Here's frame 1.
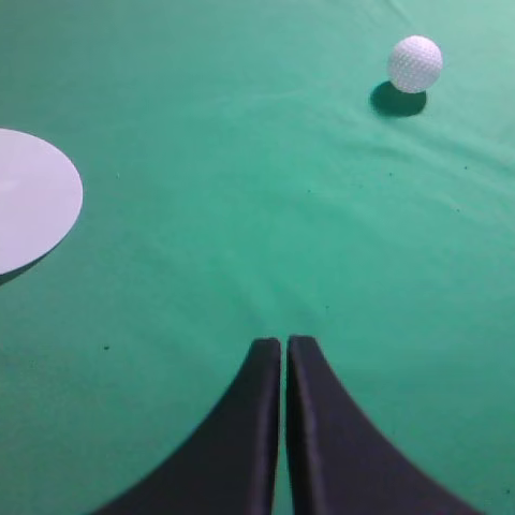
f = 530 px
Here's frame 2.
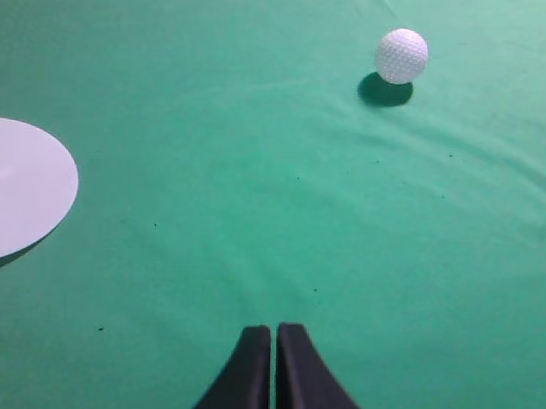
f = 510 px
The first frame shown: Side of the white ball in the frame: right.
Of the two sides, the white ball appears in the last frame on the right.
